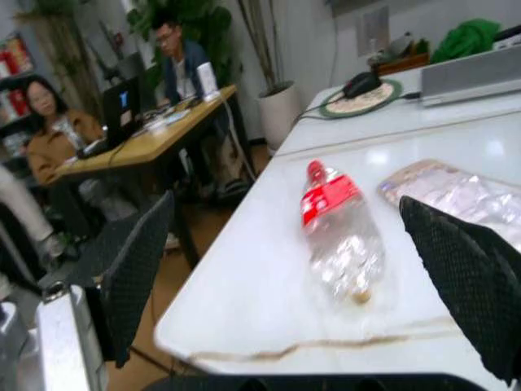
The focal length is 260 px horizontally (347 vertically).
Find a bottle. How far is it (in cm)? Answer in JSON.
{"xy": [344, 240], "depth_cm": 32.1}
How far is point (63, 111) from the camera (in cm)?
207.5
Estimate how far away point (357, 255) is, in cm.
31.0
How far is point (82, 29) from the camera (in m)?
2.987
